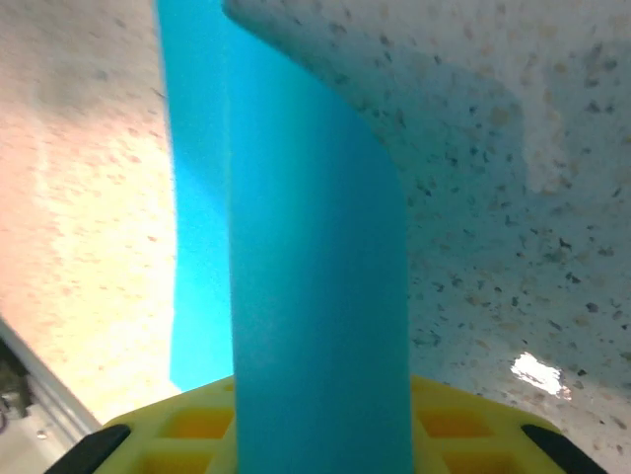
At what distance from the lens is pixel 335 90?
108 mm

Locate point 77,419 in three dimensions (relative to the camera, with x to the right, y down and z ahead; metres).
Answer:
(-0.204, 0.152, 0.326)

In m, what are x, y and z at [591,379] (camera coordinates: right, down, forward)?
(0.066, 0.033, 0.092)

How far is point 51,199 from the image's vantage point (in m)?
0.233

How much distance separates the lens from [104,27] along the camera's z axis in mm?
159

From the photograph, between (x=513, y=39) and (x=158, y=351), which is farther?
(x=158, y=351)

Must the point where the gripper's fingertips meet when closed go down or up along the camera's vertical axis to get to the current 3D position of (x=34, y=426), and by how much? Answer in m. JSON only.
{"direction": "down", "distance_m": 0.168}

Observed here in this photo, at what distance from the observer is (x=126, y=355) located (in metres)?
0.234

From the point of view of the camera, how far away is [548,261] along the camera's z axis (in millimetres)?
90

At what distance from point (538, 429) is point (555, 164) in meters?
0.055

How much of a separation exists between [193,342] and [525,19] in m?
0.177

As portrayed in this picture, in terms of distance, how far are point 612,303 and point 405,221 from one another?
0.165ft

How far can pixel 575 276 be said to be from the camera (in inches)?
3.44

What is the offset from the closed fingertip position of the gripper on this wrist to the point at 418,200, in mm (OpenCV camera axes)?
(26, -45, 11)

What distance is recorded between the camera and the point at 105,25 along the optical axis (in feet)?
0.517

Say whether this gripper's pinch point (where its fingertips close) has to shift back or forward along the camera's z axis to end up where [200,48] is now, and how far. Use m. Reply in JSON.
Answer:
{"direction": "forward", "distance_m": 0.039}

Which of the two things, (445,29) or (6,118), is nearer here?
(445,29)

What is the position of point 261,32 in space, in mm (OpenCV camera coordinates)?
(-17, -63, 116)

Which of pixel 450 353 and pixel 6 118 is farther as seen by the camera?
pixel 6 118

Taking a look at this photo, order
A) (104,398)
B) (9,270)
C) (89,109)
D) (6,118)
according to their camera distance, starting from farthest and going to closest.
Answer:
(9,270) → (104,398) → (6,118) → (89,109)

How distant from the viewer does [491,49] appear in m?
0.084

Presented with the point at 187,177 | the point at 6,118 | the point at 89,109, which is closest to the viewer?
the point at 187,177

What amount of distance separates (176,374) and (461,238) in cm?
17.1

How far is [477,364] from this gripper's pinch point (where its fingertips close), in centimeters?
4.6

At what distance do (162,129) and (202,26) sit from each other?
46 millimetres

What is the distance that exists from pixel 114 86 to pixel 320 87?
0.109 metres

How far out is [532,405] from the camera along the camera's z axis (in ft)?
0.333
